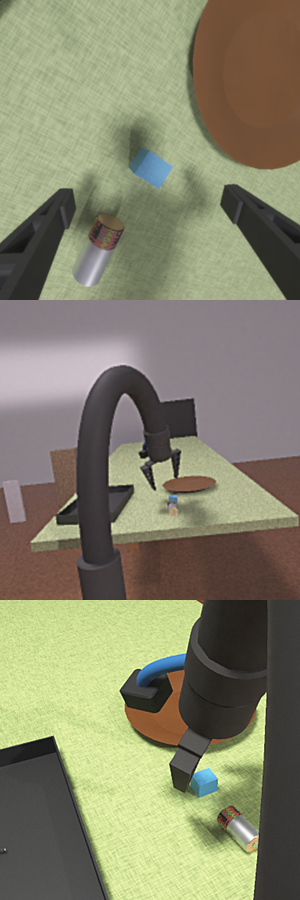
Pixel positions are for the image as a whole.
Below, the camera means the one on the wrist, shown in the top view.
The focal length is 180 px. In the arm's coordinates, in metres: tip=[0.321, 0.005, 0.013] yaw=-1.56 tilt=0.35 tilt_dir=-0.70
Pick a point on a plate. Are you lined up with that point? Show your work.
Plate: pixel (270, 74)
Going straight down, the gripper lands at: (123, 166)
Gap right in the image ≈ 0.155 m
Gap up in the image ≈ 0.086 m
Image right, in the arm's axes = (cos(yaw), sin(yaw)) = (cos(-1.56), sin(-1.56)) = (0.011, -1.000)
Image up, in the arm's axes = (-sin(yaw), cos(yaw)) = (1.000, 0.011)
Move = gap right × image right + gap up × image up = 0.155 × (0.011, -1.000) + 0.086 × (1.000, 0.011) = (0.088, -0.154) m
New position = tip + move = (0.321, 0.005) + (0.088, -0.154) = (0.409, -0.149) m
Distance to move = √(0.088² + (-0.154)²) = 0.177 m
Lined up (within 0.02 m)? 0.177 ≥ 0.02, so no
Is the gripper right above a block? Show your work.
Block: pixel (150, 168)
Going straight down, the gripper lands at: (123, 166)
Gap right in the image ≈ 0.019 m
Gap up in the image ≈ 0.003 m
Image right, in the arm's axes = (cos(yaw), sin(yaw)) = (cos(-1.56), sin(-1.56)) = (0.011, -1.000)
Image up, in the arm's axes = (-sin(yaw), cos(yaw)) = (1.000, 0.011)
Move = gap right × image right + gap up × image up = 0.019 × (0.011, -1.000) + 0.003 × (1.000, 0.011) = (0.003, -0.019) m
New position = tip + move = (0.321, 0.005) + (0.003, -0.019) = (0.324, -0.014) m
Distance to move = √(0.003² + (-0.019)²) = 0.019 m
Lined up (within 0.02 m)? 0.019 < 0.02, so yes
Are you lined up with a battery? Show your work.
Battery: pixel (97, 249)
Going straight down, the gripper lands at: (123, 166)
Gap right in the image ≈ -0.027 m
Gap up in the image ≈ -0.059 m
Image right, in the arm's axes = (cos(yaw), sin(yaw)) = (cos(-1.56), sin(-1.56)) = (0.011, -1.000)
Image up, in the arm's axes = (-sin(yaw), cos(yaw)) = (1.000, 0.011)
Move = gap right × image right + gap up × image up = -0.027 × (0.011, -1.000) + (-0.059) × (1.000, 0.011) = (-0.059, 0.026) m
New position = tip + move = (0.321, 0.005) + (-0.059, 0.026) = (0.262, 0.031) m
Distance to move = √((-0.059)² + 0.026²) = 0.064 m
Lined up (within 0.02 m)? 0.064 ≥ 0.02, so no
